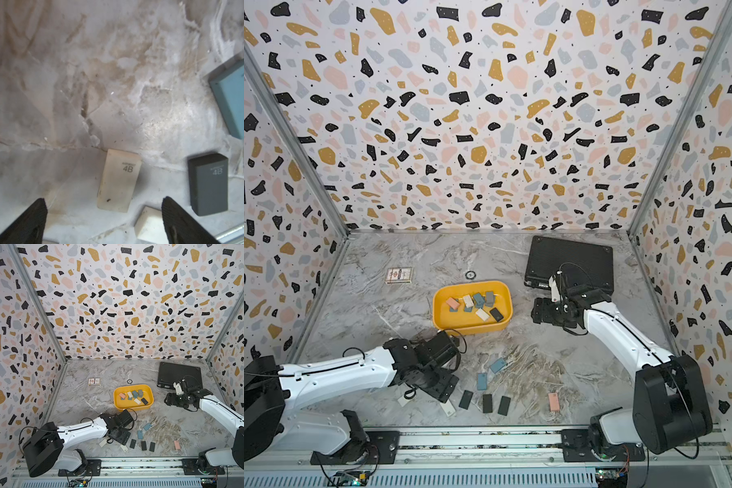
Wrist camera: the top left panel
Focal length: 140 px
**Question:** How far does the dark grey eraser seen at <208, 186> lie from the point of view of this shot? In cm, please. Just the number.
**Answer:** 10.0

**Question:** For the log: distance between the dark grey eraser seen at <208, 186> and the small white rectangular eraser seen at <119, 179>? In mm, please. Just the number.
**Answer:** 64

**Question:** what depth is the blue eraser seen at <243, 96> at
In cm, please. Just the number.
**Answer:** 8.5

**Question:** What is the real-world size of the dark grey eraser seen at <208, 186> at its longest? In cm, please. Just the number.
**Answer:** 4.5

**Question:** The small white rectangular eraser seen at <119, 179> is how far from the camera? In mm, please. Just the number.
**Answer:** 103

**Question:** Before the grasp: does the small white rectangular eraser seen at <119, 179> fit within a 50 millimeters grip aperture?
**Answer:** Yep.

